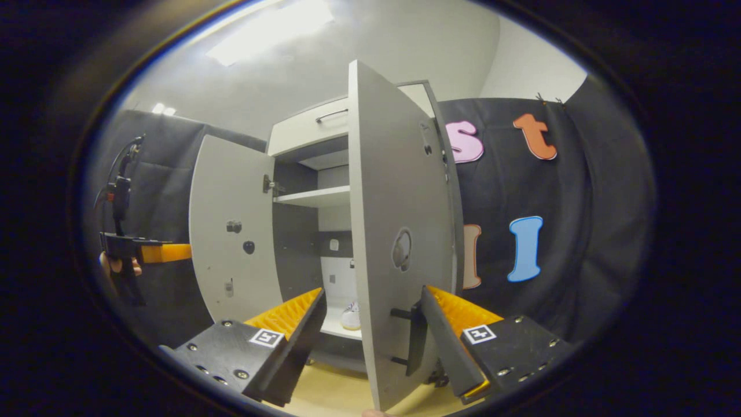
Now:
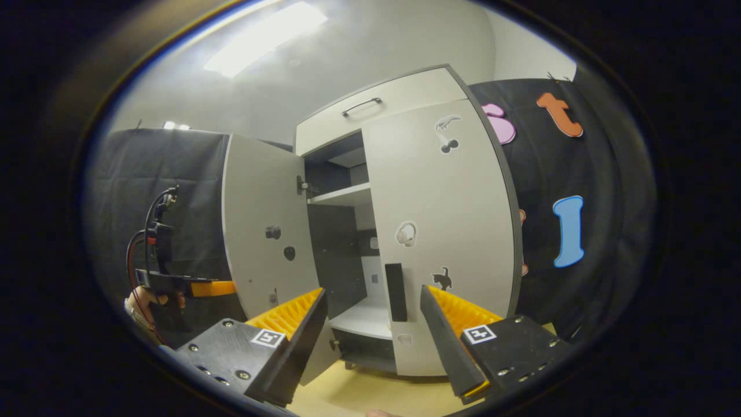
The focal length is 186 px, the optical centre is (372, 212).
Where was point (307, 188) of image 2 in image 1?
[274, 187]
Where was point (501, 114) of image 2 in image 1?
[473, 132]
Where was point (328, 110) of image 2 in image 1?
[305, 114]
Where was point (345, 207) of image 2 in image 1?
[309, 208]
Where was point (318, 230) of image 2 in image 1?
[280, 228]
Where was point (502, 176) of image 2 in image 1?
[452, 192]
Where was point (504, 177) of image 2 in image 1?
[453, 194]
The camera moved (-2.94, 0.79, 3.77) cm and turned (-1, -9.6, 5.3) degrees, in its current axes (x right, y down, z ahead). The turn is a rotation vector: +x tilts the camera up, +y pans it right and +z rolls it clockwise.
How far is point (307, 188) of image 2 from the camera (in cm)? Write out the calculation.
Match in image 1: (274, 187)
Lens distortion: too large to triangulate
Depth: about 53.7 cm
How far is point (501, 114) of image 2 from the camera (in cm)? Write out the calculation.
Match in image 1: (473, 132)
Lens distortion: too large to triangulate
Depth: about 53.5 cm
